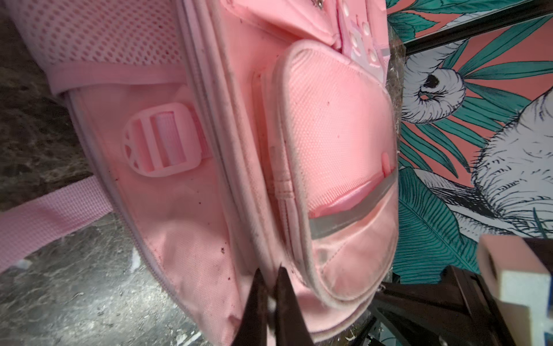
pixel (406,252) distance to camera	665 mm.
point-to-point distance pixel (153,167)–pixel (165,114)	29 mm.
distance between pixel (499,70) and pixel (134,288)	862 mm.
Euclidean pixel (406,252)–pixel (284,28)	805 mm.
pixel (284,28) distance from viewpoint	100 mm.
farthest of pixel (165,114) and pixel (101,329)	Pixel (101,329).
